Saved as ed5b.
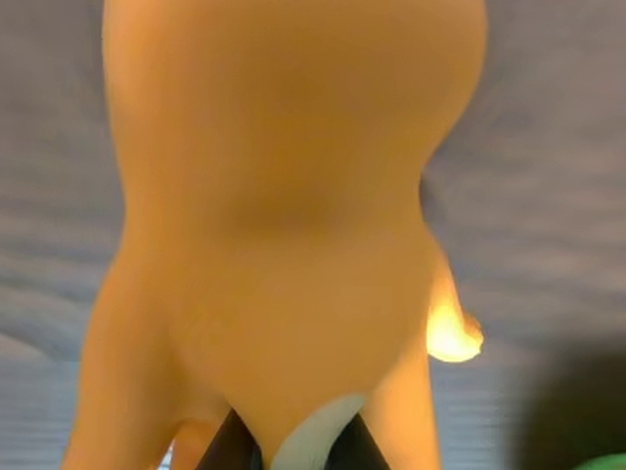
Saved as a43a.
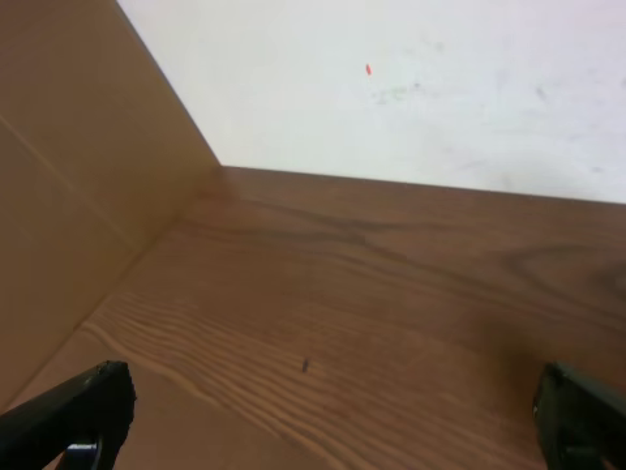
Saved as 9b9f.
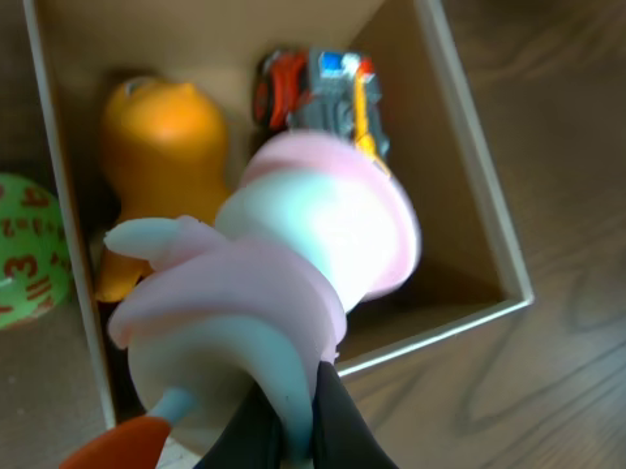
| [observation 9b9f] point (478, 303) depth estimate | 23 centimeters. |
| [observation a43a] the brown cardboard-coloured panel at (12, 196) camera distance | 52 centimeters. |
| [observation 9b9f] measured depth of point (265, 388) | 8 centimeters. |
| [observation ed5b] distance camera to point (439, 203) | 18 centimeters. |
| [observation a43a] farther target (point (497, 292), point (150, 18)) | Point (150, 18). |
